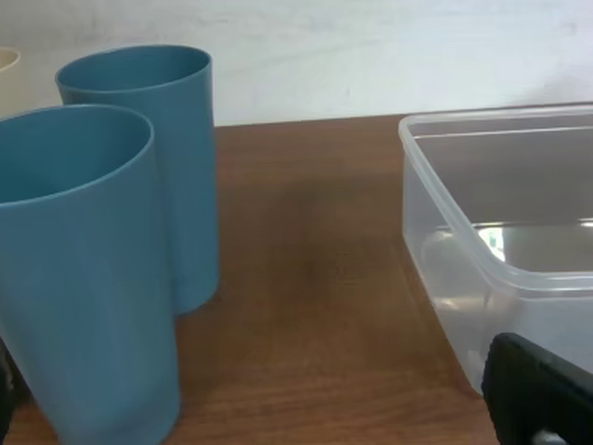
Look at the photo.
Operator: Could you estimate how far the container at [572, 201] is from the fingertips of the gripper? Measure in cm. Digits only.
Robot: 40
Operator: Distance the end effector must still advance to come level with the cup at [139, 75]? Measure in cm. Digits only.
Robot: 27
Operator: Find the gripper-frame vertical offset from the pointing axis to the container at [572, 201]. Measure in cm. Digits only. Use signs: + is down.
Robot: 11
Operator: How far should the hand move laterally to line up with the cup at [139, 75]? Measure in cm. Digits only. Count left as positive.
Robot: 8
